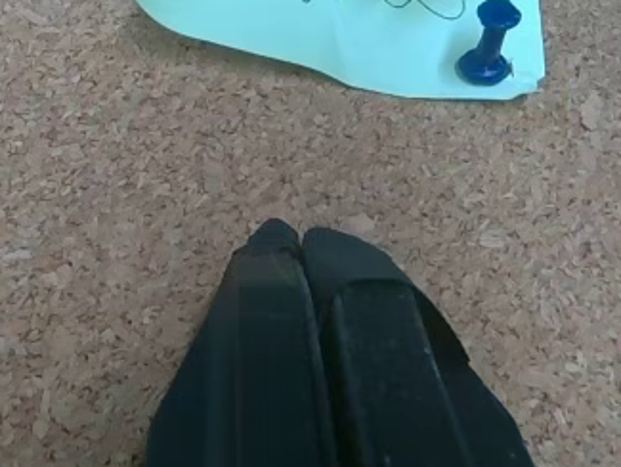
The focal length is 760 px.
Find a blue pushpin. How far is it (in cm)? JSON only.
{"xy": [486, 52], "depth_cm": 12.4}
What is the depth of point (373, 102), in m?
0.125
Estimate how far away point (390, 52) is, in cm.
13.1
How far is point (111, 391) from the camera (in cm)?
9.6
